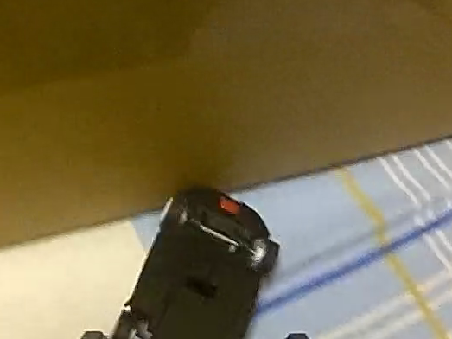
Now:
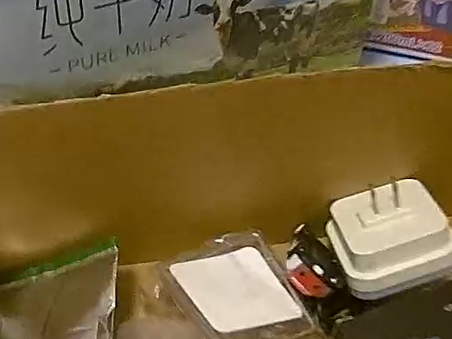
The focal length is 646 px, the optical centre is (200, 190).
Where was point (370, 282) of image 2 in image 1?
out of view
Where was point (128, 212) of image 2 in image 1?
out of view
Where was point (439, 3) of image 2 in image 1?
out of view
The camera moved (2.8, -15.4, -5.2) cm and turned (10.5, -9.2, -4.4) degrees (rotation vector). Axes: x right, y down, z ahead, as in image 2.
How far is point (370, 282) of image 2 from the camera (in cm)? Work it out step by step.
Same point in image 1: out of view, so can't triangulate
Depth by eye ≈ 31.4 cm
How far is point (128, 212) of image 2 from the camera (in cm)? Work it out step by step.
Same point in image 1: out of view, so can't triangulate
Depth by eye ≈ 33.3 cm
